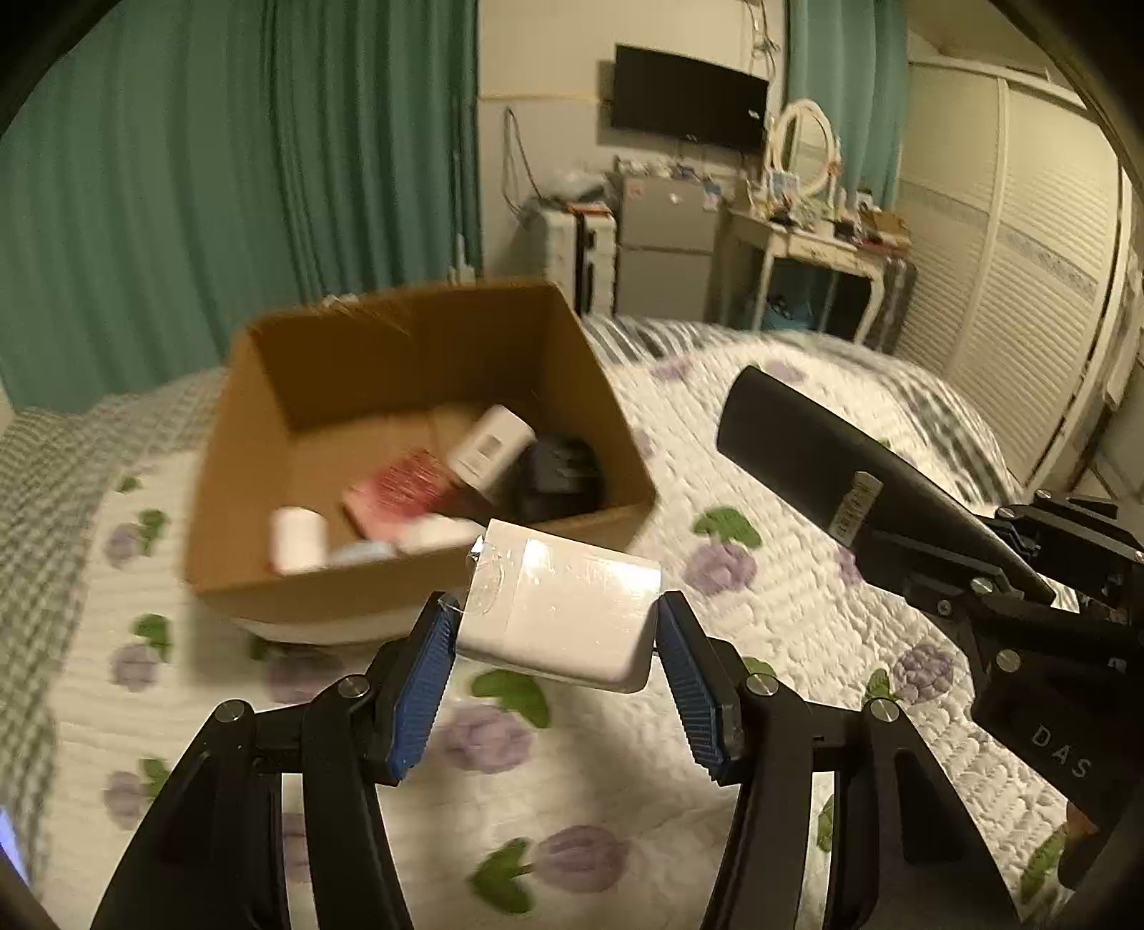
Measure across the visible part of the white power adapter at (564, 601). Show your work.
Real size: about 3.6 cm
Opposite edges: (547, 677), (578, 542)
Size in the image = sqrt((578 - 547)^2 + (677 - 542)^2) = 139 px
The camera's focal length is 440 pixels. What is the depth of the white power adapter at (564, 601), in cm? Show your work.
Depth = focal length * real size / size in the image = 440 * 3.6 / 139 = 11.4 cm
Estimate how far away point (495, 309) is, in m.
0.29
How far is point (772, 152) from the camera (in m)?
1.39
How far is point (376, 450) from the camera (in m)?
0.31
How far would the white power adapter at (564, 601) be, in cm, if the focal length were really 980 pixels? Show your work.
Depth = focal length * real size / size in the image = 980 * 3.6 / 139 = 25.4 cm
